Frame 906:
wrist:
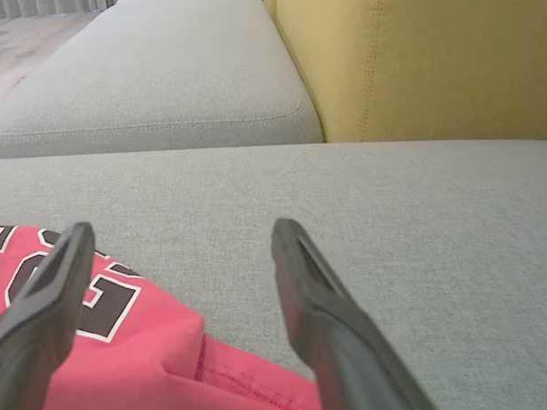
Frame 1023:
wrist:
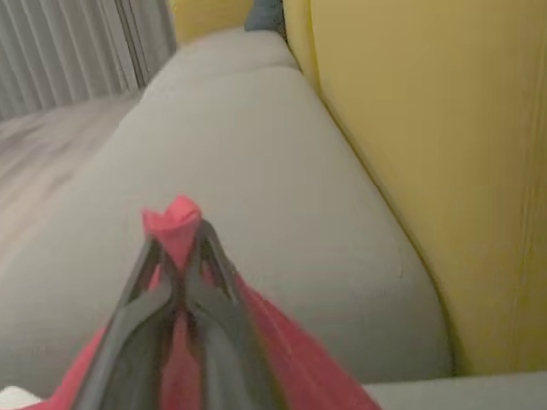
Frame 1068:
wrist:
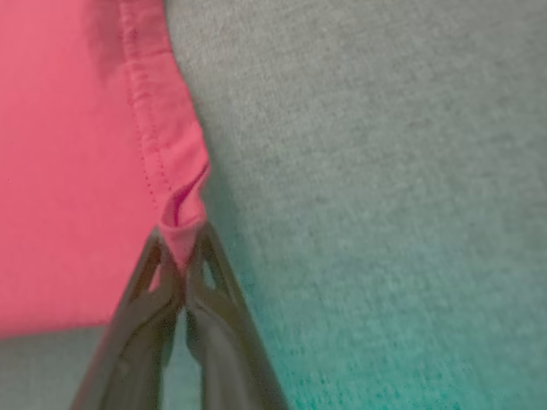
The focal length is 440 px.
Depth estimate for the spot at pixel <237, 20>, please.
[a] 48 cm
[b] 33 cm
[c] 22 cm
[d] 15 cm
d
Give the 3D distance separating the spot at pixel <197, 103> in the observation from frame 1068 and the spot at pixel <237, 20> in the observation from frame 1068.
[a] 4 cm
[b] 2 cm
a
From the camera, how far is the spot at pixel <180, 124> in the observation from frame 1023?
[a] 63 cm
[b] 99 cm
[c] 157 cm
b
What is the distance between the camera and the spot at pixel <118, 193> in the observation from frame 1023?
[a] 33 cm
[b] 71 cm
b
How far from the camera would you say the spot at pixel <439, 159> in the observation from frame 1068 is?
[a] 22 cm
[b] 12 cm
b
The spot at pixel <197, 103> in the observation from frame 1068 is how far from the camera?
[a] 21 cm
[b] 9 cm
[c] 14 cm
c
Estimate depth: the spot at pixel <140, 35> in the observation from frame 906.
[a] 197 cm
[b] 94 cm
b
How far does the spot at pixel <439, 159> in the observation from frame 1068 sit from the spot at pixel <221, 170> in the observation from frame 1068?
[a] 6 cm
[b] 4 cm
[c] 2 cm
a
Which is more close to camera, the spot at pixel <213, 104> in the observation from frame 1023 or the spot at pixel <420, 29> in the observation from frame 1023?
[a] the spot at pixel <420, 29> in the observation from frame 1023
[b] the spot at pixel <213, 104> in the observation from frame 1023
a
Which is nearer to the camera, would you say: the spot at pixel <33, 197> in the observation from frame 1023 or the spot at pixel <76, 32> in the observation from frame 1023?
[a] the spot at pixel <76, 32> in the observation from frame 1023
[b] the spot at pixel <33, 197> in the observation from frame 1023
b
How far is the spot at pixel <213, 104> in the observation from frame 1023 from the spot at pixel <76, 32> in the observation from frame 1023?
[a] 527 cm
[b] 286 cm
b
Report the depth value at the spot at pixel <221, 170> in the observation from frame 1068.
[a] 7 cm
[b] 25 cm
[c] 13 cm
c
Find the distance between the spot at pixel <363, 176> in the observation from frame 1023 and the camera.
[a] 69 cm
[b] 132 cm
a
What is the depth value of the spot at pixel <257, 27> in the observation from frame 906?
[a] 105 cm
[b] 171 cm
a
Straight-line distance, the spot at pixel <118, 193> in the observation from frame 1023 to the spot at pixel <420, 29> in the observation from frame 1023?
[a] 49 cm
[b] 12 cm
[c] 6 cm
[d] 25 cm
a
